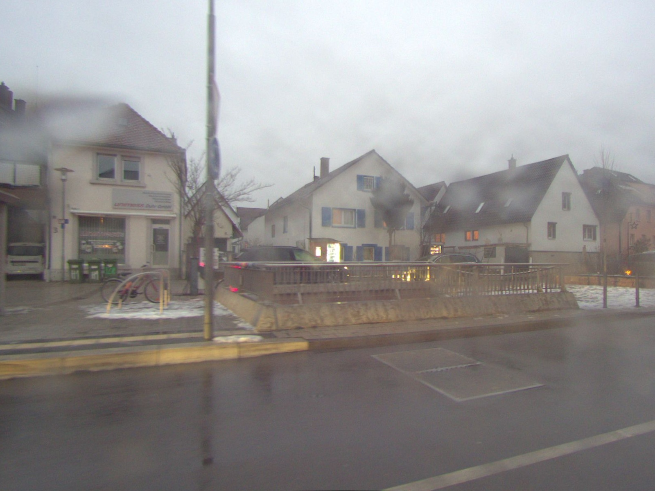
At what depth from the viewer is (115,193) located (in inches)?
794

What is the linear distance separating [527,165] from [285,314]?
114ft

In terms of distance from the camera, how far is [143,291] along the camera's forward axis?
10.9 m

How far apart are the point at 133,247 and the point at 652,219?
5114cm

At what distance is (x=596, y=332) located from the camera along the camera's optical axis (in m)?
7.17

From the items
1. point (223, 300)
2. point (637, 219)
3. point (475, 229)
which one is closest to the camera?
point (223, 300)

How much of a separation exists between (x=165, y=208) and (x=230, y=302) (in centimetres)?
1380

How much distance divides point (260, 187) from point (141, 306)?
17.7ft

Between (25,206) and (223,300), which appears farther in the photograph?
(25,206)

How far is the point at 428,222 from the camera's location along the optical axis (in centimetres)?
2663

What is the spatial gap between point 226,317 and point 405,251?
2079 cm

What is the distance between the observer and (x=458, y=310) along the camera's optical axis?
8046mm

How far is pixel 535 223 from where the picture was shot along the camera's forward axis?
102ft

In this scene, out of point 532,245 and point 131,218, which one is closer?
point 131,218

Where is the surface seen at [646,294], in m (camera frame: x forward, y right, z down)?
(12.77, 10.50, 1.56)

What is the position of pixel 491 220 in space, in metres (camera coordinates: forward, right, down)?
(33.86, 14.10, -2.07)

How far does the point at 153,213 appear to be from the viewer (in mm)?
20616

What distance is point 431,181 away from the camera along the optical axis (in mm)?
46335

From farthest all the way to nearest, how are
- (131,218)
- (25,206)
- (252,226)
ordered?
(252,226) > (25,206) > (131,218)

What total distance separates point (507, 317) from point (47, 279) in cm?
1974

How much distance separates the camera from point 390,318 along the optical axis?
24.2ft

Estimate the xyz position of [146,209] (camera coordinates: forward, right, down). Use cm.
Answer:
(2069, -905, -175)

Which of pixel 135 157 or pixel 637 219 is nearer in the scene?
pixel 135 157
